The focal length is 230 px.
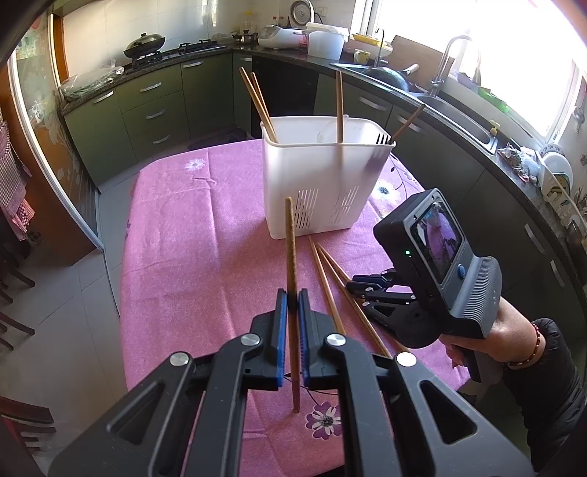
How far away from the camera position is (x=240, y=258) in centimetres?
30.0

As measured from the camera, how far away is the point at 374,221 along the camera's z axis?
1.183 feet

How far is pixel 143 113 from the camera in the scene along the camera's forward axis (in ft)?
3.688

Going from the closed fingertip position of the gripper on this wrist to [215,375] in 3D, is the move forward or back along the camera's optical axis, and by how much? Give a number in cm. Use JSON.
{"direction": "back", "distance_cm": 7.1}

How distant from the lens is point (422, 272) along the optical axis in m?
0.134

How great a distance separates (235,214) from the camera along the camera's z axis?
1.121 feet

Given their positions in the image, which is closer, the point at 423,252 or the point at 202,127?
the point at 423,252

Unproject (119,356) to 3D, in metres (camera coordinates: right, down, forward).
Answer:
(-0.817, 0.550, 0.735)

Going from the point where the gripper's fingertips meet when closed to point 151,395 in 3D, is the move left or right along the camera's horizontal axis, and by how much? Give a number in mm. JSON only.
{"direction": "left", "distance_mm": 44}

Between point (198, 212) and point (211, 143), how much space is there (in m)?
1.577

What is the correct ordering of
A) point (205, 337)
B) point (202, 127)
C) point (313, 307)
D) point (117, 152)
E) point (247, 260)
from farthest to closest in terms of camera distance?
point (202, 127), point (117, 152), point (247, 260), point (313, 307), point (205, 337)

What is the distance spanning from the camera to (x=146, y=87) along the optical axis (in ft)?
3.250

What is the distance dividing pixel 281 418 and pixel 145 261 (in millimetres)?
274

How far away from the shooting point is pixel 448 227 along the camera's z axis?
0.153 m

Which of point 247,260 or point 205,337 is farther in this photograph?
point 247,260

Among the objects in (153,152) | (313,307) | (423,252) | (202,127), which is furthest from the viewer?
(202,127)

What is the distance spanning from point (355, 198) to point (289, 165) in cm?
11.2

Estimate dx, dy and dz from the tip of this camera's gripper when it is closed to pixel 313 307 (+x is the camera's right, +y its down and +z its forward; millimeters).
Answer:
(28, 47, 138)

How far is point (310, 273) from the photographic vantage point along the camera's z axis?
29.6 cm

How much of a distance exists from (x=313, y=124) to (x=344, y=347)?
0.238 metres

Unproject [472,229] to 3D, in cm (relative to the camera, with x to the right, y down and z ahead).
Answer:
(67.2, -4.1, 63.5)

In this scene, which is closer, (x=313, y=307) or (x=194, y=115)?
(x=313, y=307)

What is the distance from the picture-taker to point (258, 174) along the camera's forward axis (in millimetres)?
402

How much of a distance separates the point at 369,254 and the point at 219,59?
1.690m

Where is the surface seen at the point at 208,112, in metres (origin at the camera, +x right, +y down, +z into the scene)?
(-0.645, -1.007, 1.478)

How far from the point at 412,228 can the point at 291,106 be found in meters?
1.225

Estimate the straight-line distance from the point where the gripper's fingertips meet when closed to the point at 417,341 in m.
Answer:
0.110
